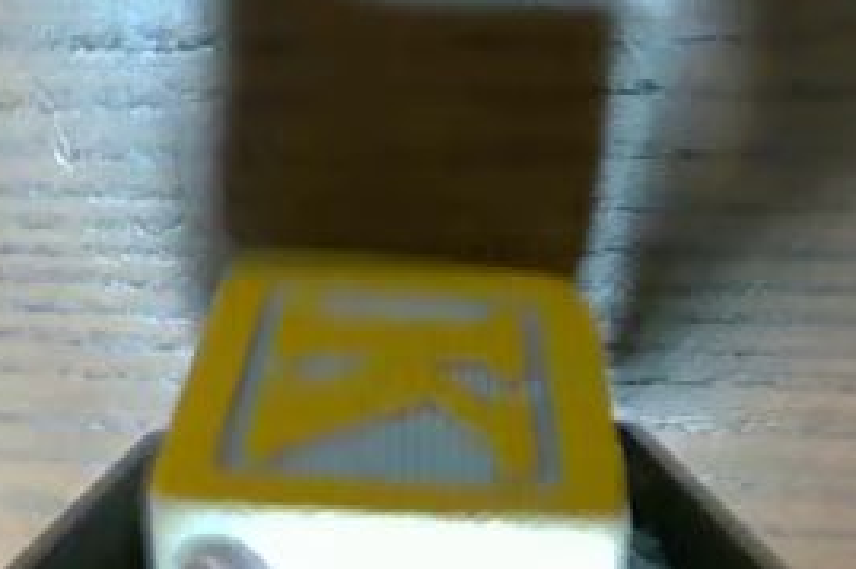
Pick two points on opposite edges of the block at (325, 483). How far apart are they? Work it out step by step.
Real span ≈ 3.1 cm
Edges: (151, 483), (622, 483)
Span in the image = 622 − 151 = 471 px
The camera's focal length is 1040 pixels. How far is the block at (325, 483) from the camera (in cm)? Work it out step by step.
Depth = focal length × real span / span in the image = 1040 × 3.1 / 471 = 6.8 cm
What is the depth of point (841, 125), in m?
0.07
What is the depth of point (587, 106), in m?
0.07
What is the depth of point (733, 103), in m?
0.07
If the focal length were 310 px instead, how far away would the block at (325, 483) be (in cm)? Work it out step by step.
Depth = focal length × real span / span in the image = 310 × 3.1 / 471 = 2.0 cm
